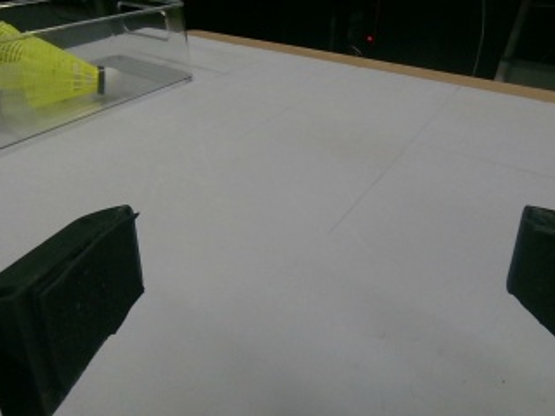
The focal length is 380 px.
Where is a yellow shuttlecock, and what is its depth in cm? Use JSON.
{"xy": [26, 65], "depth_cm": 28.5}
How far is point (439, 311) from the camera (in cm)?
18.0
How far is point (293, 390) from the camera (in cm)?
14.8
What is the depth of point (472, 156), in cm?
29.4
